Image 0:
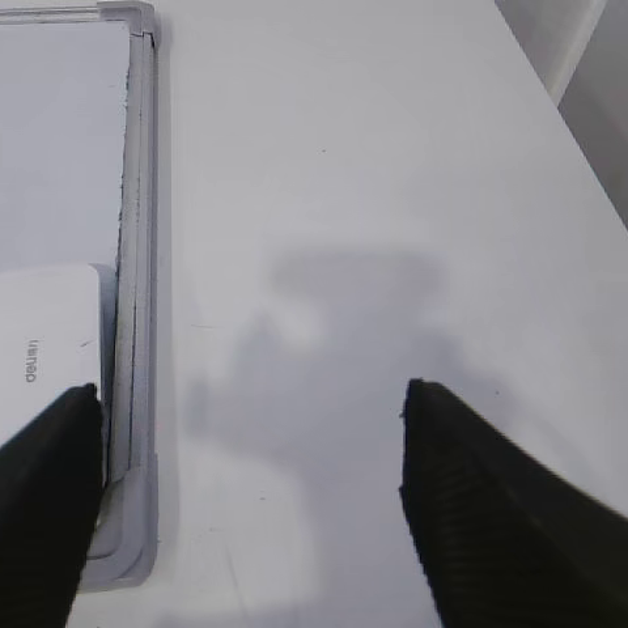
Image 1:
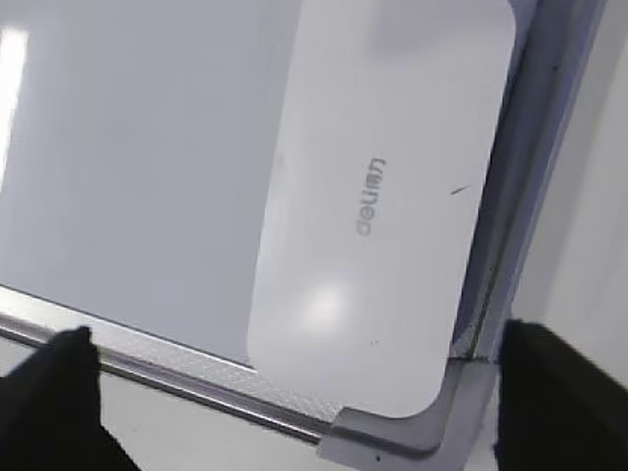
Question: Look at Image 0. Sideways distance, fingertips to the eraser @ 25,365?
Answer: Left: 9.9 cm.

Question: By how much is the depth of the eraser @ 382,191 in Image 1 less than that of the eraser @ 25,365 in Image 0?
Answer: 7.1 cm.

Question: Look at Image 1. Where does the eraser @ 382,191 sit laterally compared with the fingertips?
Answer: Right: 2.8 cm.

